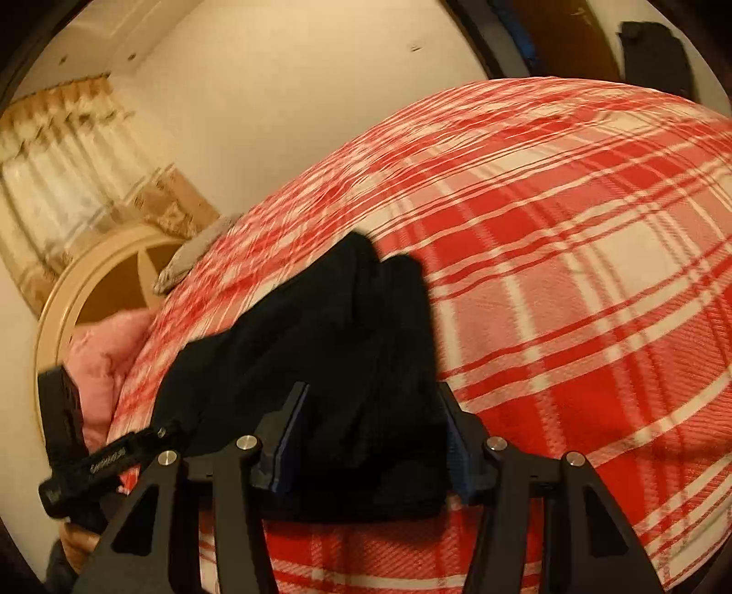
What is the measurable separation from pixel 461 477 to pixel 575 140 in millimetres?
299

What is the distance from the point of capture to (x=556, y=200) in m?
0.148

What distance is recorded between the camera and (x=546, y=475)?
0.060 metres

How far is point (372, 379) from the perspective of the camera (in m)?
0.128

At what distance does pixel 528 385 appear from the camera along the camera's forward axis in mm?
100

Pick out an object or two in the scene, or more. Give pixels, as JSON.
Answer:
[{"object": "pants", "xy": [320, 347]}, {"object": "pink cushion", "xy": [105, 360]}, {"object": "headboard", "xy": [114, 273]}]

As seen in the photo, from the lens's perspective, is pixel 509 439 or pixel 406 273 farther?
pixel 406 273

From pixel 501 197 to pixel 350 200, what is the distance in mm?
250

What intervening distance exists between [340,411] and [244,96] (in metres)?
2.313

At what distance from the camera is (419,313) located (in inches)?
5.96

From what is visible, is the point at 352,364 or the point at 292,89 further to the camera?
the point at 292,89

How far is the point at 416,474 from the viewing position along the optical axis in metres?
0.098

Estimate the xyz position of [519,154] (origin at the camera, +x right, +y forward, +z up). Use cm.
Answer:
(14.8, 21.3, 15.8)

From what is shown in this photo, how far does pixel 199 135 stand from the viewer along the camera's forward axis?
60.46 inches

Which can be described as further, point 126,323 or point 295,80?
point 295,80

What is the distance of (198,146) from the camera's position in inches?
62.26

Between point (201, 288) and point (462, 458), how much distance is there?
2.384 feet

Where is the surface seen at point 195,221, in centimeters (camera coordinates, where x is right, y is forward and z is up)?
(-114.0, 152.7, 61.9)
